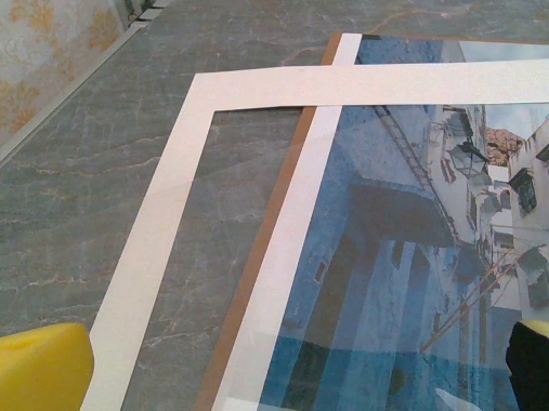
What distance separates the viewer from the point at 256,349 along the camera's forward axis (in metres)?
0.176

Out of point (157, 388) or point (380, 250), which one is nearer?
point (157, 388)

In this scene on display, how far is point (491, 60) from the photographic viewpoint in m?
0.298

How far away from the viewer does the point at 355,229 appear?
8.30 inches

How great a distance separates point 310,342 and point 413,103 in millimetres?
175

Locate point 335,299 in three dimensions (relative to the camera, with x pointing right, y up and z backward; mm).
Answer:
(27, -41, -187)

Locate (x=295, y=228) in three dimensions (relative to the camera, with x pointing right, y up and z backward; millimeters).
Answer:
(11, -12, -215)

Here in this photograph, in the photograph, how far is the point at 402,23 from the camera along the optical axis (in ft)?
1.140

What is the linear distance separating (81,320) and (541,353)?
18.0 cm

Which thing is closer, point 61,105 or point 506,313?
point 506,313

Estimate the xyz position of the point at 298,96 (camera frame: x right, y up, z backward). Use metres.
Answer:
(0.017, 0.075, -0.291)

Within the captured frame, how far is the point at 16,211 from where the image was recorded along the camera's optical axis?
247mm

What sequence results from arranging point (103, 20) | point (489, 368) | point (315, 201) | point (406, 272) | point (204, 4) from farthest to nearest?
point (103, 20)
point (204, 4)
point (315, 201)
point (406, 272)
point (489, 368)

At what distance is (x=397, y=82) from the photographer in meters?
0.290

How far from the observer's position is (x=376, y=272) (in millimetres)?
193

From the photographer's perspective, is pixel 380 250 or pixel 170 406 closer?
pixel 170 406

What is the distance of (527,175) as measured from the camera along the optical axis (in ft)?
0.726

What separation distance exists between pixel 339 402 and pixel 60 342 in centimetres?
10.8

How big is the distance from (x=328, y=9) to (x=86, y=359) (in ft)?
1.201

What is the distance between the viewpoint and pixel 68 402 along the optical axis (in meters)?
0.091

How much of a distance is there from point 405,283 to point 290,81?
0.579 ft

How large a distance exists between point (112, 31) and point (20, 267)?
33.8 cm

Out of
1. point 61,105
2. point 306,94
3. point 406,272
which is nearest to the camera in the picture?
point 406,272
